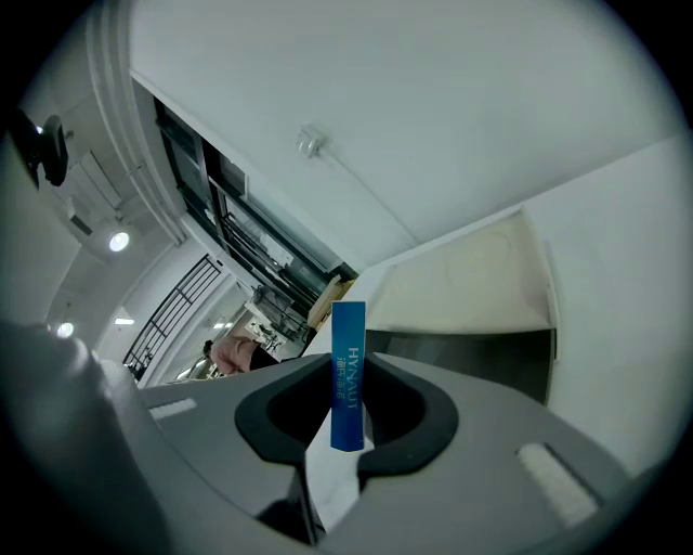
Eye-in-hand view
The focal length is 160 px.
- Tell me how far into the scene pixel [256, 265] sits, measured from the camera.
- About 312.6 cm.
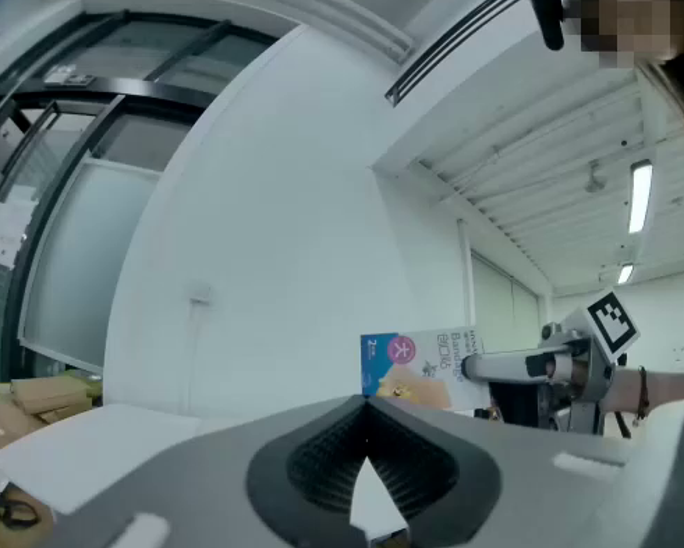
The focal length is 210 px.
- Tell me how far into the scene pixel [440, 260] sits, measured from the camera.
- About 151.7 cm.
